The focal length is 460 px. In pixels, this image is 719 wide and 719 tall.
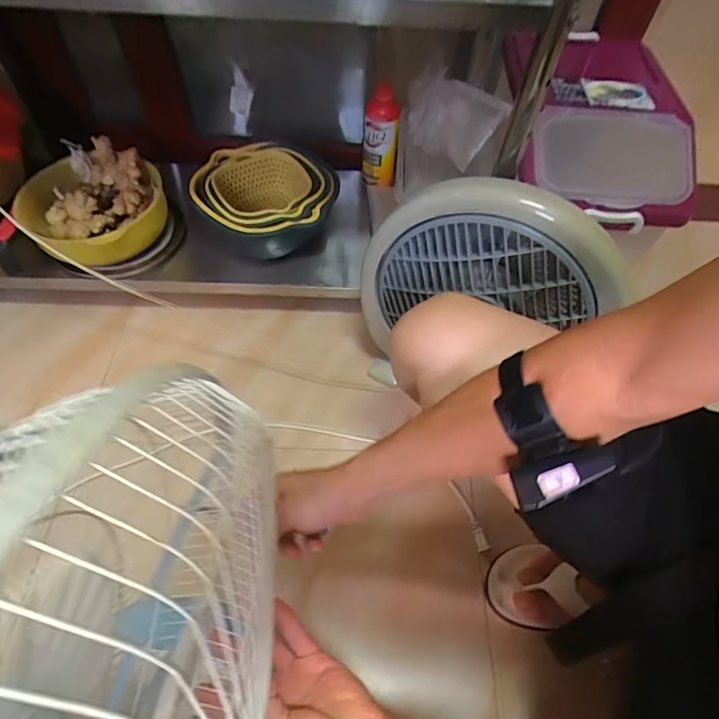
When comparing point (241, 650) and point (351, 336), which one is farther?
point (351, 336)

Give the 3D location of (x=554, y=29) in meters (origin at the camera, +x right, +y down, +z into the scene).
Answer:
(0.198, -0.334, 0.479)

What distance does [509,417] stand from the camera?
13.19 inches

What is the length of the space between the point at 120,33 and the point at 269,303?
54.6cm

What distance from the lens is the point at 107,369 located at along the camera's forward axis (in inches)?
31.17

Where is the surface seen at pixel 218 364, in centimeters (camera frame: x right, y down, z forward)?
(-25.3, 0.9, 82.3)

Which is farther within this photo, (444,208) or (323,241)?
(323,241)

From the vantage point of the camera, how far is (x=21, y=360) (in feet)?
2.559

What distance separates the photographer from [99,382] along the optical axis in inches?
30.57

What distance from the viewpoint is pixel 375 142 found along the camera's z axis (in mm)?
894

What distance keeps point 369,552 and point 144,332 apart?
0.547 meters

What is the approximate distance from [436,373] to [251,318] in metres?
0.514

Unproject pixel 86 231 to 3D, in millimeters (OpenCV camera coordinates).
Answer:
(-465, -217, 785)

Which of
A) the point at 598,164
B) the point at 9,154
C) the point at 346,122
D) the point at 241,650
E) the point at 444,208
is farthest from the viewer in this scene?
the point at 346,122

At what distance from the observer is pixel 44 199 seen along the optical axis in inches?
32.21

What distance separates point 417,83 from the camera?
717 millimetres

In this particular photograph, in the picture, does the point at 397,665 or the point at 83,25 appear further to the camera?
the point at 83,25

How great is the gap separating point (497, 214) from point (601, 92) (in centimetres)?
31.1

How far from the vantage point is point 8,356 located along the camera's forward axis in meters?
0.784

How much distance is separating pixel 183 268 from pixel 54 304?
0.242 meters

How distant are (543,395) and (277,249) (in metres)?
0.592

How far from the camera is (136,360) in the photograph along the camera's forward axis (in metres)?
0.809

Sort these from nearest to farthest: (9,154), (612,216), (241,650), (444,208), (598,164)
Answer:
(241,650) → (444,208) → (612,216) → (598,164) → (9,154)
